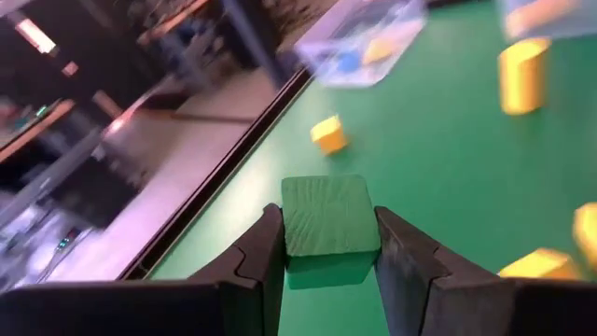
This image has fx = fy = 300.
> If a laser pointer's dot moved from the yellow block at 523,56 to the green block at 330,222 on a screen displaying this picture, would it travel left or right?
left
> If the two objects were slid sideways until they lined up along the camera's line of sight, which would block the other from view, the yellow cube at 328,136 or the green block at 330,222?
the green block
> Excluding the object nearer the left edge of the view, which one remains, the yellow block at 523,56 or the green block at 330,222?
the yellow block
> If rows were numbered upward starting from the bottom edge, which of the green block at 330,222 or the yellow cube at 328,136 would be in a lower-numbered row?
the green block
